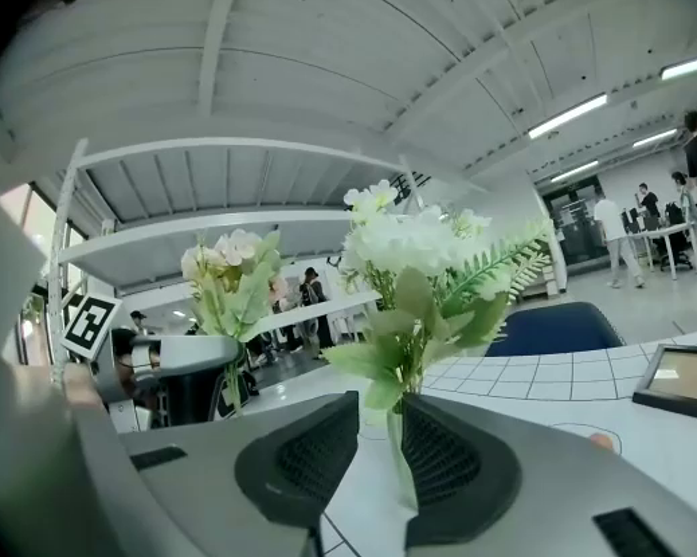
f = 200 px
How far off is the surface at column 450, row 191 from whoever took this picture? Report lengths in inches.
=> Roughly 166.0 in.
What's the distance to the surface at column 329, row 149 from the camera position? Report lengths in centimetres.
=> Somewhere near 109.7 cm.
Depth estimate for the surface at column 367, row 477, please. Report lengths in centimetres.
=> About 21.2 cm from the camera.
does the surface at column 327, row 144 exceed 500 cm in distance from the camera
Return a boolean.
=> false
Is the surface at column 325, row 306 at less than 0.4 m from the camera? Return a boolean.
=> false
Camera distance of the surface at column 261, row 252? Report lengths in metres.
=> Around 0.261 m.
